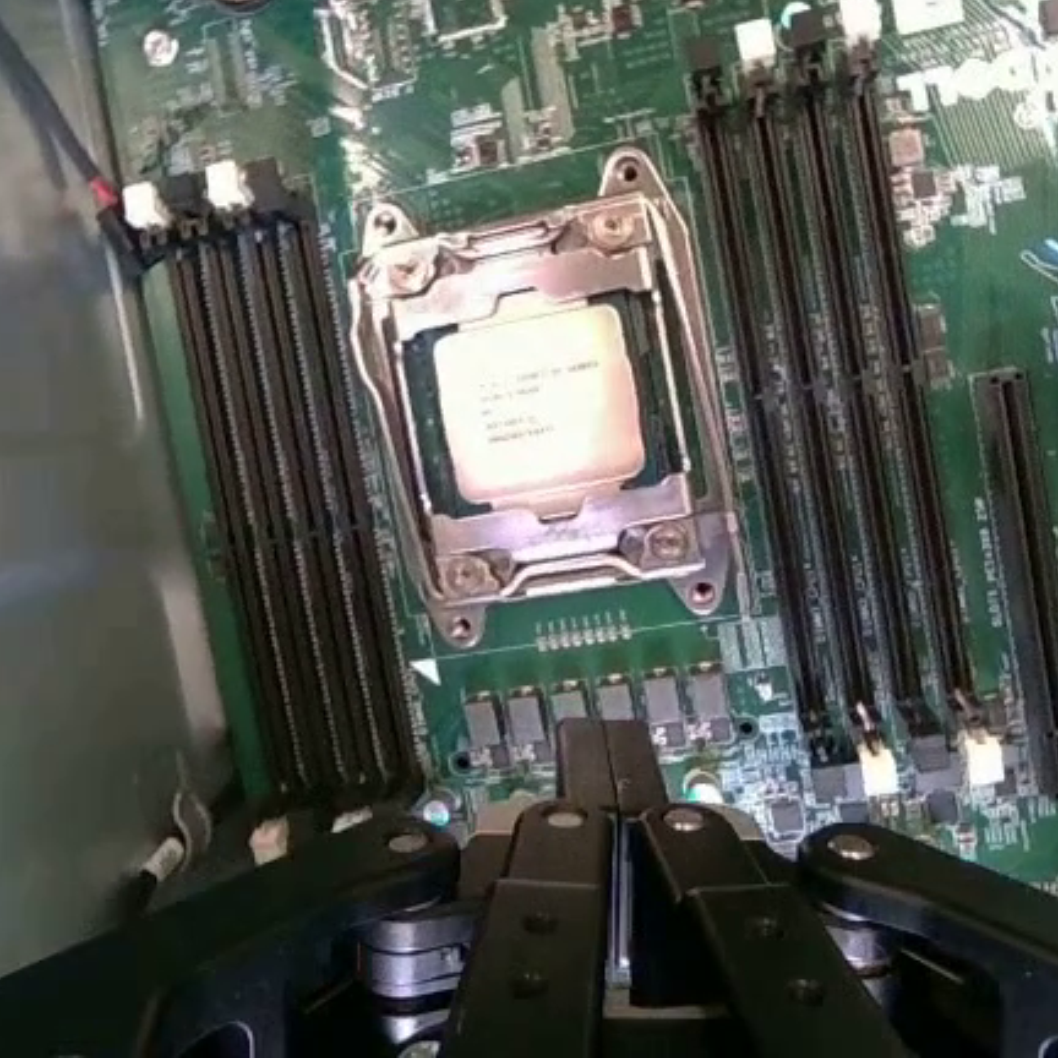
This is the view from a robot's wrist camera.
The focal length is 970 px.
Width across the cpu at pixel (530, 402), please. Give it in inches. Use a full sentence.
The real-world width of the cpu at pixel (530, 402) is close to 1.7 inches.
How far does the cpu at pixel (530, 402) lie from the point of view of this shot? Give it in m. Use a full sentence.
Relative to the camera, the cpu at pixel (530, 402) sits at a depth of 0.211 meters.
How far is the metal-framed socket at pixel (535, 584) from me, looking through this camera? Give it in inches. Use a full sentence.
The metal-framed socket at pixel (535, 584) sits 8.5 inches from the camera.
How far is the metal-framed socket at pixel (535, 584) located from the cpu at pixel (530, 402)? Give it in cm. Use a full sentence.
As the crow flies, the metal-framed socket at pixel (535, 584) to the cpu at pixel (530, 402) is 4.0 centimeters.
